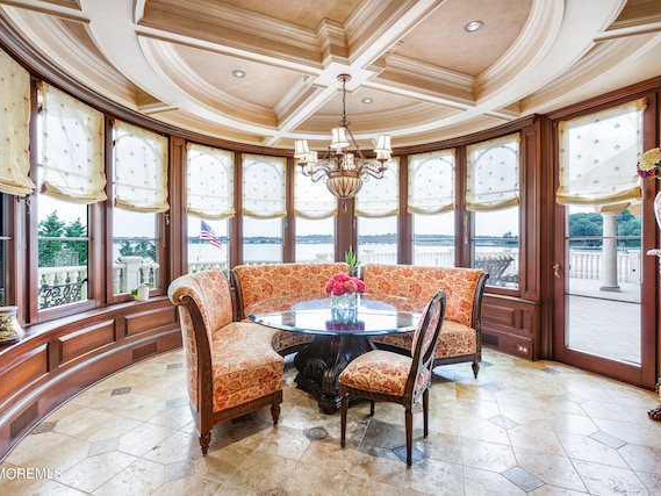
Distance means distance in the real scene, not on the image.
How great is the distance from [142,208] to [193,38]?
2000mm

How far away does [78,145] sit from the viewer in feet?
9.64

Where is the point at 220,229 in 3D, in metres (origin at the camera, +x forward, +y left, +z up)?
(4.67, 1.55, 0.26)

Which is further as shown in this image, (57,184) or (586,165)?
(586,165)

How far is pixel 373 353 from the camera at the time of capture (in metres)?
2.39

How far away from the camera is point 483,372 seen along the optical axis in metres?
3.39

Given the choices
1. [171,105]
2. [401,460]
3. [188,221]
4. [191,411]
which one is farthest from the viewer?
[188,221]

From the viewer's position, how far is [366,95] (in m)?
3.80

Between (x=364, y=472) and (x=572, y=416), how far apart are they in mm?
1721

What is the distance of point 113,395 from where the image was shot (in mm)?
2747

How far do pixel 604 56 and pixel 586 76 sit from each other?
254 millimetres

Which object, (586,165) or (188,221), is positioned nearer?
(586,165)

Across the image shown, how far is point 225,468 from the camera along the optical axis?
1911 millimetres

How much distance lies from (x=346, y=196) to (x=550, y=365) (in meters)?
2.77

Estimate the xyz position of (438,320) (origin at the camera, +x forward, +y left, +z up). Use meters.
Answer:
(2.02, -0.64, -0.43)

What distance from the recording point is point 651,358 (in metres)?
3.01

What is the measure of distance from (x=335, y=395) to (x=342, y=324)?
0.59 m

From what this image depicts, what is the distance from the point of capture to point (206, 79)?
3.34 meters

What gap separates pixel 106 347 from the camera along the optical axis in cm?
312

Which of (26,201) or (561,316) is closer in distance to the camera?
(26,201)

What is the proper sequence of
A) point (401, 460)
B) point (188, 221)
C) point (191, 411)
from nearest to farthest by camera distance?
1. point (401, 460)
2. point (191, 411)
3. point (188, 221)

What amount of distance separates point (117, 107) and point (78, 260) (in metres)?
1.57

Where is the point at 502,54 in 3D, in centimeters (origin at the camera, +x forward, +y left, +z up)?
(297, -149, 168)
